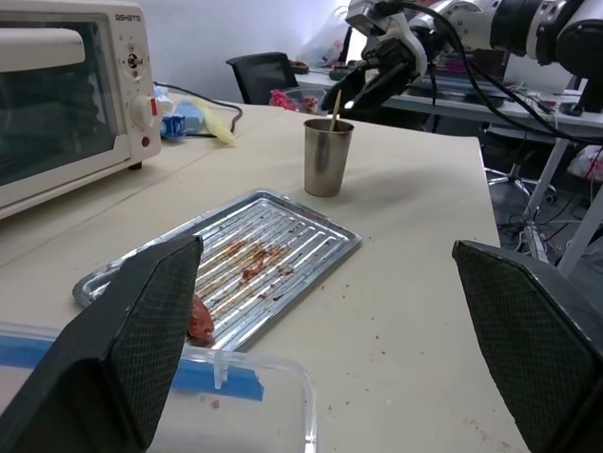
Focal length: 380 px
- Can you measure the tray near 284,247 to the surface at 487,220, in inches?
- 10.3 in
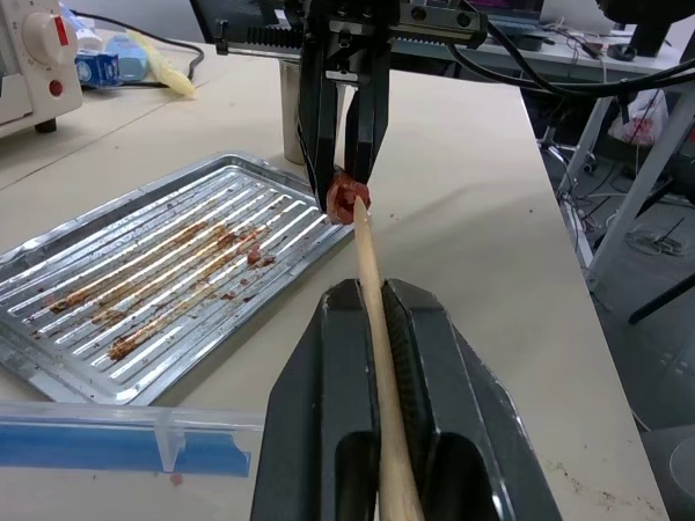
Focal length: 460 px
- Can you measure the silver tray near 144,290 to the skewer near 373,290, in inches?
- 7.7 in
